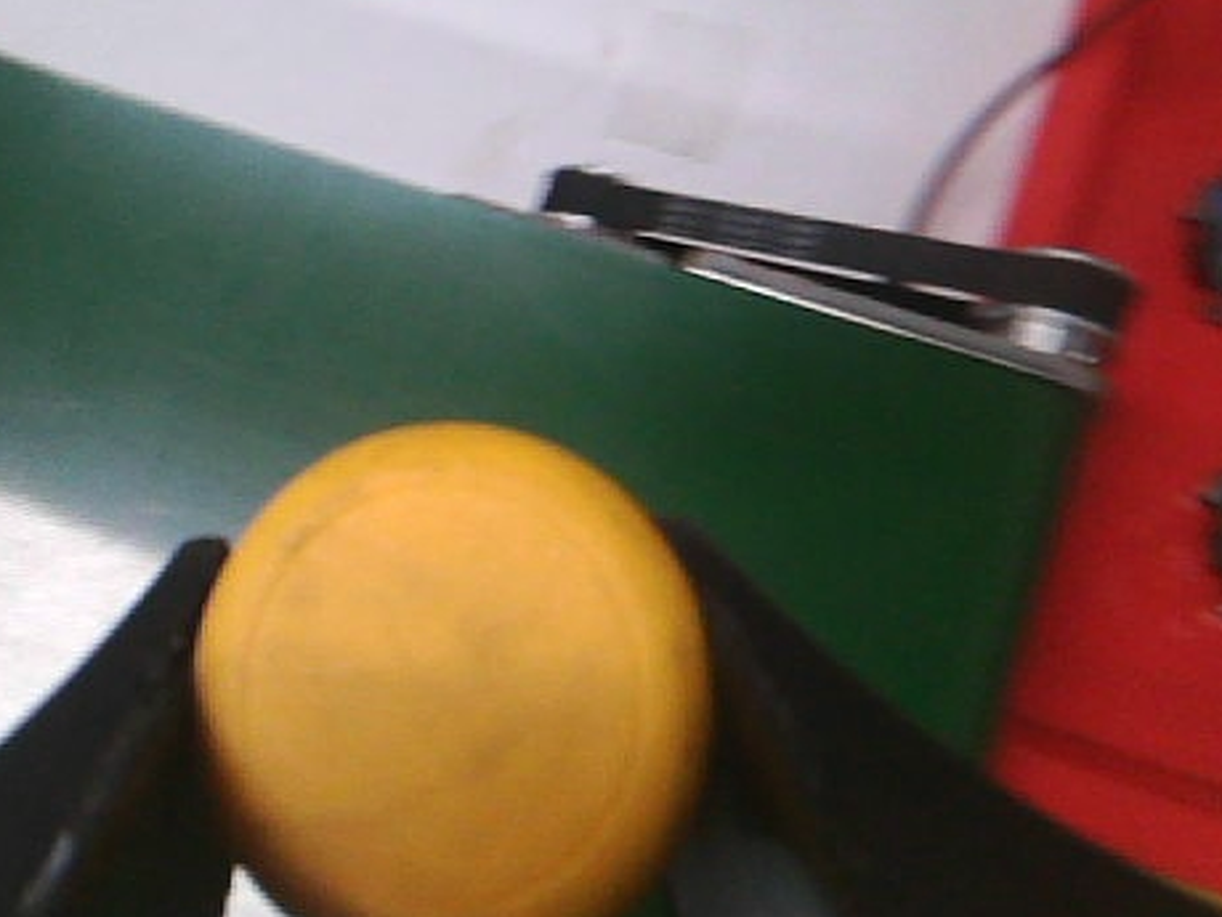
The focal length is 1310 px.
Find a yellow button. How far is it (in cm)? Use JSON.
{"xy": [452, 665], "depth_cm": 8.5}
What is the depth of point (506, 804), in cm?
8.2
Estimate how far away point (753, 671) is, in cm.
8.6
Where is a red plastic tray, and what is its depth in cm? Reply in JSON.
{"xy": [1143, 718], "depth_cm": 27.5}
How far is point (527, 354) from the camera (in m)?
0.248
